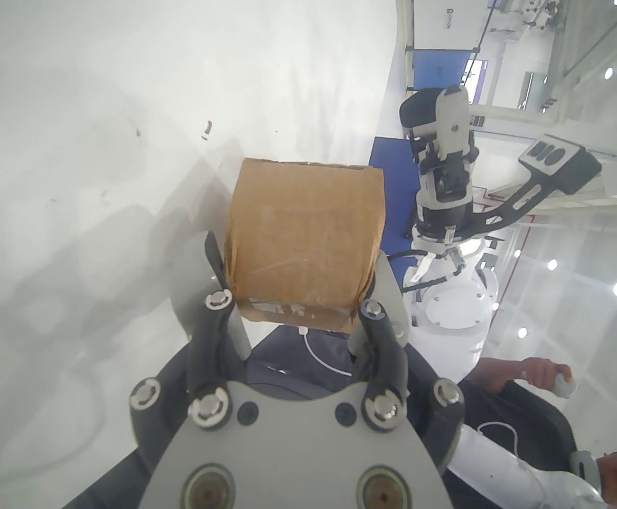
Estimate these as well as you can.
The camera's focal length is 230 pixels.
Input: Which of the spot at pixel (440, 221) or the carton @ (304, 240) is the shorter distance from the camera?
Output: The carton @ (304, 240).
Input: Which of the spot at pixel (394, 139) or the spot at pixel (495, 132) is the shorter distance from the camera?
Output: The spot at pixel (394, 139).
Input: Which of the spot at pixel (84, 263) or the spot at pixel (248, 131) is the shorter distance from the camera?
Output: The spot at pixel (84, 263).
